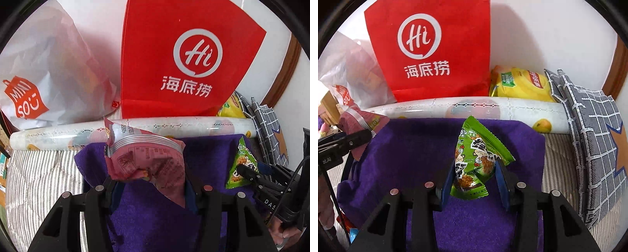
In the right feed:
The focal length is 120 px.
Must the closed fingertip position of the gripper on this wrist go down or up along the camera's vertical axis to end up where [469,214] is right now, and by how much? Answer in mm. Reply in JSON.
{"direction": "down", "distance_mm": 66}

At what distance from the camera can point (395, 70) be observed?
0.573 ft

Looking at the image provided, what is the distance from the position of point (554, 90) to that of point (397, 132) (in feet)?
1.114

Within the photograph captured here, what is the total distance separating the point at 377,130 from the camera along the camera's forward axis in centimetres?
12.5

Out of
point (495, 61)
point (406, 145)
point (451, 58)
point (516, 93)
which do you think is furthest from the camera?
point (495, 61)

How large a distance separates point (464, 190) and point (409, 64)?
8.53 inches

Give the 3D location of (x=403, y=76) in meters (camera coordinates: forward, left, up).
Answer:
(0.185, 0.141, 0.110)

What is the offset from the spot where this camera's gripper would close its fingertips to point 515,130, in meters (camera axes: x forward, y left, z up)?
(0.036, -0.055, 0.038)

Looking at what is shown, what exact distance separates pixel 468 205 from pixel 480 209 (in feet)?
0.051

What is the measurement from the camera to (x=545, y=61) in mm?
241

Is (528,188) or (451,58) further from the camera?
(451,58)

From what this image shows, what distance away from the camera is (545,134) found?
0.196 m

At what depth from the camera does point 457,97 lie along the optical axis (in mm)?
189

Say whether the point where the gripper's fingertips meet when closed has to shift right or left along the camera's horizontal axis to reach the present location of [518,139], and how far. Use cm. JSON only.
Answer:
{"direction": "right", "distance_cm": 5.9}

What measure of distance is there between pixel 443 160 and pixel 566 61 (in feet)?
1.289

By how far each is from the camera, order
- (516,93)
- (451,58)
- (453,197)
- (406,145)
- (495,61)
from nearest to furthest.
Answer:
(453,197) → (451,58) → (406,145) → (516,93) → (495,61)

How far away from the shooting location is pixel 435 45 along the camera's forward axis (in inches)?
5.41

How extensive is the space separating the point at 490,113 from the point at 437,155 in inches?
3.96

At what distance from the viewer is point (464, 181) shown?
0.310 feet

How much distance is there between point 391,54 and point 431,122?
0.519 feet

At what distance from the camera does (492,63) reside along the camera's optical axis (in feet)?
0.893

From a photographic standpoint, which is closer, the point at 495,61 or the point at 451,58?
the point at 451,58

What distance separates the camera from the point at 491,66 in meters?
0.278

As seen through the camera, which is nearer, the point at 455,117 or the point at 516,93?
the point at 455,117

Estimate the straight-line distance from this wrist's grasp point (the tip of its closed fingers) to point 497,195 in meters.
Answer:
0.051

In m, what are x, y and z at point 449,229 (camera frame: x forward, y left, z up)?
(0.109, 0.032, -0.122)

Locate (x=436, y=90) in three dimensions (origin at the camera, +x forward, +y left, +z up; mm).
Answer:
(208, 75, 79)
